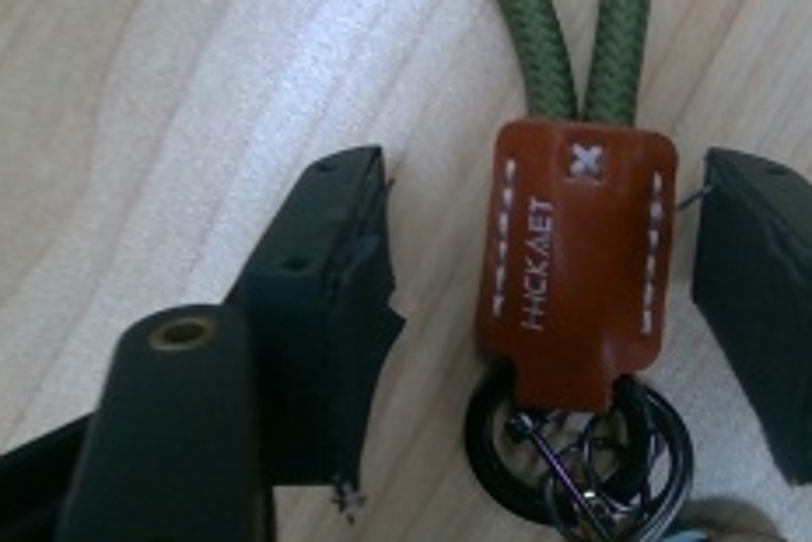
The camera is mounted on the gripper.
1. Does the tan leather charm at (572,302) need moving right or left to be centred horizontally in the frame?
left
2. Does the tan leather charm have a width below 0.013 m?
no
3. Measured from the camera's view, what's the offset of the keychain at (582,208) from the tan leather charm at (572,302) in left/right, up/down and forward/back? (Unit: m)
0.001 m to the right, then 0.013 m up, then 0.002 m back
